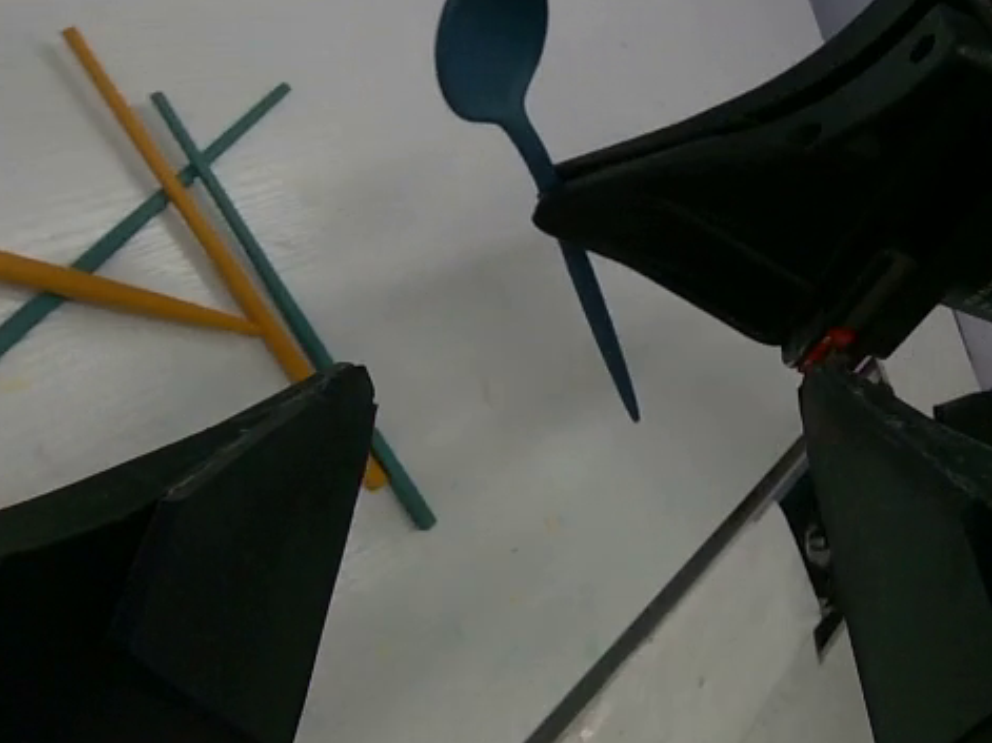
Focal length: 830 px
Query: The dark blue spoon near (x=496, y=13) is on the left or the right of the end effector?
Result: left
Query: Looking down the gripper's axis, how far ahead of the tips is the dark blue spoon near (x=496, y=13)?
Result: approx. 3.7 in
